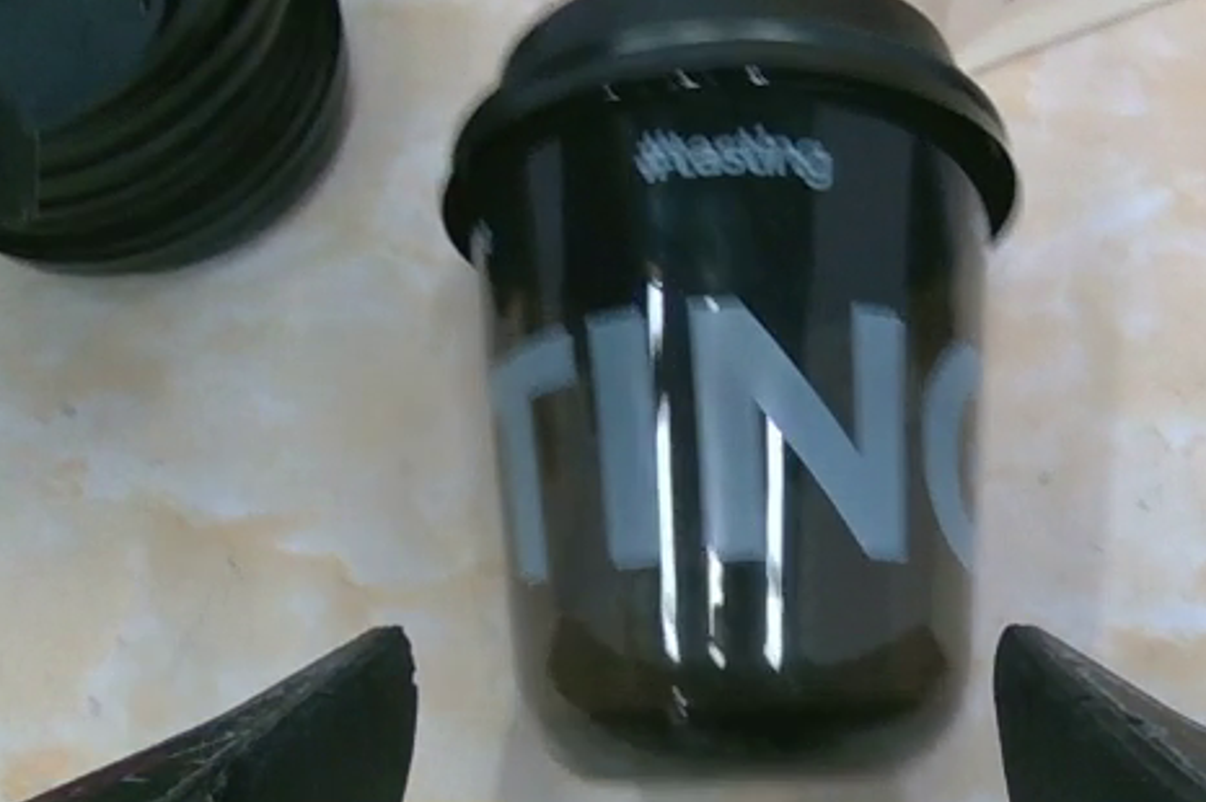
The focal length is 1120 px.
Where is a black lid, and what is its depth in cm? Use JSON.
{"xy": [700, 16], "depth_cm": 14.4}
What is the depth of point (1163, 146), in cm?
24.5
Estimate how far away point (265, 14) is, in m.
0.194
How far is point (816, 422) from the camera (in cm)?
14.0
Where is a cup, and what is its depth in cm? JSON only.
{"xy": [731, 190], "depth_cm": 14.0}
